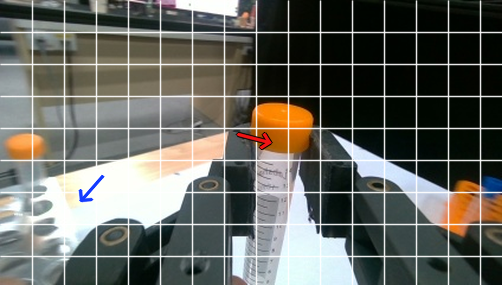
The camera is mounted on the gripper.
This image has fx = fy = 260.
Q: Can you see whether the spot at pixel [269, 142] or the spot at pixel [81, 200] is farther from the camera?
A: the spot at pixel [81, 200]
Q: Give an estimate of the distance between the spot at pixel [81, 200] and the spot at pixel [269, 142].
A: 33.4 cm
